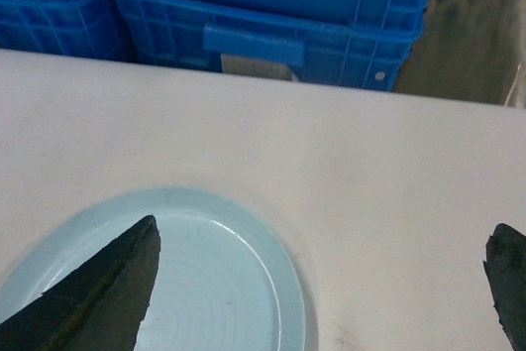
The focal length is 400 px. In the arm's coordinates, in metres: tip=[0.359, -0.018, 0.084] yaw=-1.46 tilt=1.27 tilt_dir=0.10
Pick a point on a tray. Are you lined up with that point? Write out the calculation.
Tray: at (211, 292)
Going straight down, the gripper lands: below the image
Error right in the image: about -0.050 m
Error up in the image: about 0.049 m
Image right, in the arm's axes = (cos(yaw), sin(yaw)) = (cos(-1.46), sin(-1.46)) = (0.111, -0.994)
Image up, in the arm's axes = (-sin(yaw), cos(yaw)) = (0.994, 0.111)
Move = error right * image right + error up * image up = -0.050 * (0.111, -0.994) + 0.049 * (0.994, 0.111) = (0.043, 0.055) m
New position = tip + move = (0.359, -0.018) + (0.043, 0.055) = (0.402, 0.037) m
Distance to move = sqrt(0.043^2 + 0.055^2) = 0.070 m
Lined up (within 0.02 m)? 0.070 >= 0.02, so no
